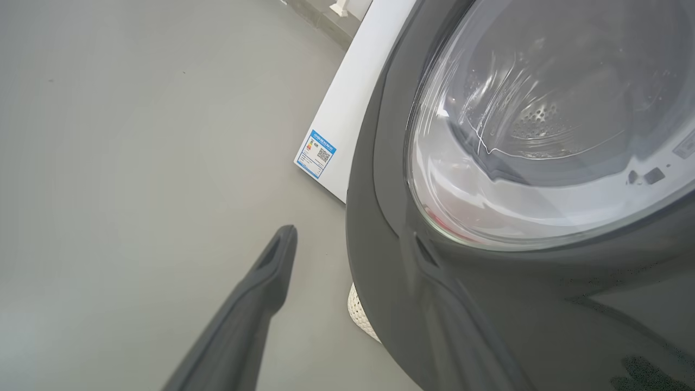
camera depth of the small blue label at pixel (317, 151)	60 cm
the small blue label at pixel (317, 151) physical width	6 cm
